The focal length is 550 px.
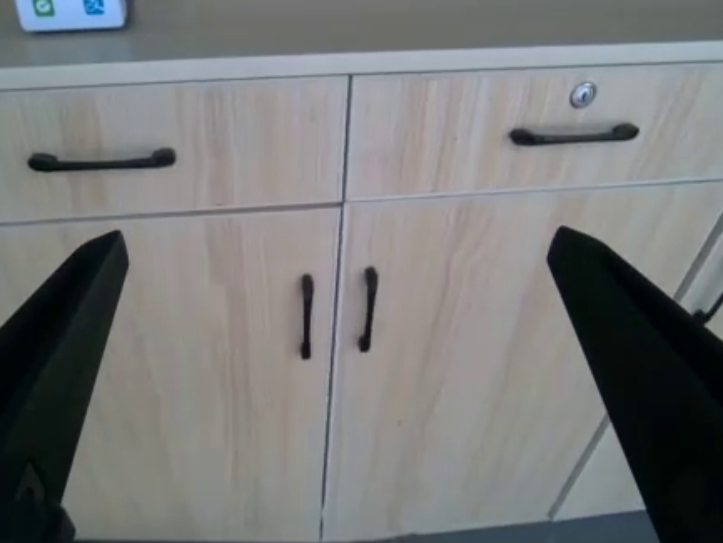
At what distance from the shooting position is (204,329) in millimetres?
636

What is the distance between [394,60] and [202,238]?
10.02 inches

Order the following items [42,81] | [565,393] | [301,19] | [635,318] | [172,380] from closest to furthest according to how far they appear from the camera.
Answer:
[635,318], [42,81], [301,19], [172,380], [565,393]

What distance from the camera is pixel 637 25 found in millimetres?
569

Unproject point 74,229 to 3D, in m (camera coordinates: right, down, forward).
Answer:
(-0.286, -0.041, 0.516)

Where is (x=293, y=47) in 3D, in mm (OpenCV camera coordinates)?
(-61, -197, 476)

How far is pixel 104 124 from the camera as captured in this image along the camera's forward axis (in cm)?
45.8

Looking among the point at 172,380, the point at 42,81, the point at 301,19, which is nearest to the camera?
the point at 42,81

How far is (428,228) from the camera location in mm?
620

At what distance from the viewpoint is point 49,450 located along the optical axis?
0.076 meters

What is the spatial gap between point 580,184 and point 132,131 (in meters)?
0.470

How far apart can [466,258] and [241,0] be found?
1.279ft

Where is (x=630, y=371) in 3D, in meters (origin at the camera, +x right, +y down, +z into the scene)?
(0.046, 0.017, 0.099)

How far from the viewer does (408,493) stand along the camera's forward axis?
3.361 feet

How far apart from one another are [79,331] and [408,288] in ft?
1.958

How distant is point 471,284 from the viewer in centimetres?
69.8

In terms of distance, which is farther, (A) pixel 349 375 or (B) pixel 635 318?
(A) pixel 349 375

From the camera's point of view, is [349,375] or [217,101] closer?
[217,101]

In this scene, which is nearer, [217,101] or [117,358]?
[217,101]

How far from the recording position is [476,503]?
3.638 ft

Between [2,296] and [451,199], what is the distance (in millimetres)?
495

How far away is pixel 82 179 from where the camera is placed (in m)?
0.485

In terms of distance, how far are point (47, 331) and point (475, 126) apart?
51.0cm
